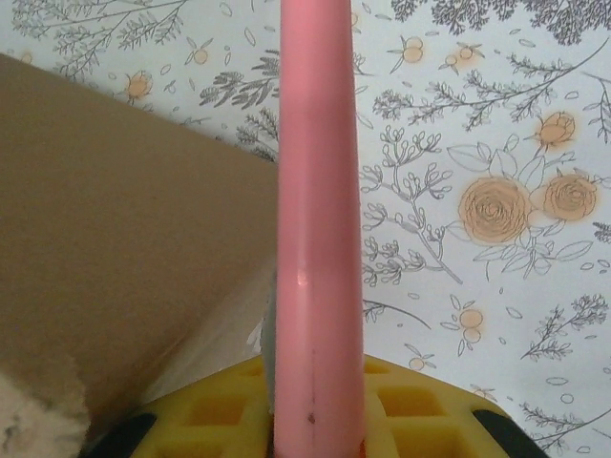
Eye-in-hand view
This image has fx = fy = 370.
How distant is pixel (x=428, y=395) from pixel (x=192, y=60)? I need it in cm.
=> about 24.5 centimeters
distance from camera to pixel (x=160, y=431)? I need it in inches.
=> about 2.4 inches
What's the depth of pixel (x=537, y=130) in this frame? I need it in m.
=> about 0.212 meters
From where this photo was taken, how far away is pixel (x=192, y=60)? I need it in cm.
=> about 24.4 centimeters
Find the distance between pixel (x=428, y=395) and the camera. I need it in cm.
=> about 7.2 centimeters
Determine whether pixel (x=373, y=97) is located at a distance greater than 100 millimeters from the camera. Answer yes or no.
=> yes
